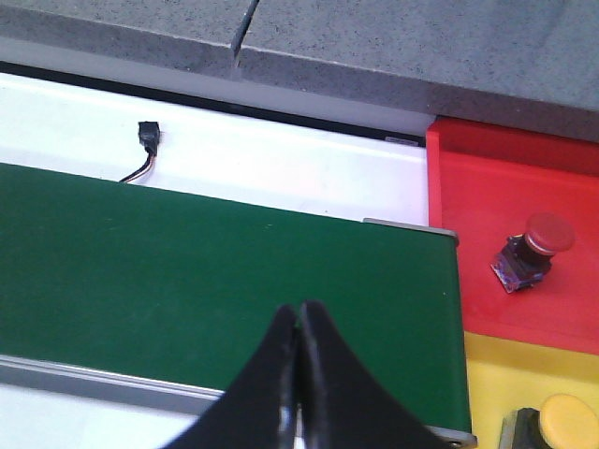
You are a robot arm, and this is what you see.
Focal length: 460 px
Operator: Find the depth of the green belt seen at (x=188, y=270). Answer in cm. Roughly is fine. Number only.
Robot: 34
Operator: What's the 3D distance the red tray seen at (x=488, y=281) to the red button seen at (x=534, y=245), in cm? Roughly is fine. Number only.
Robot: 7
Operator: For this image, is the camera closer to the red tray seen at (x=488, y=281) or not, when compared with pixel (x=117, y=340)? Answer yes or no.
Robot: no
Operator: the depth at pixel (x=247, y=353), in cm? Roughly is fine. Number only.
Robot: 30
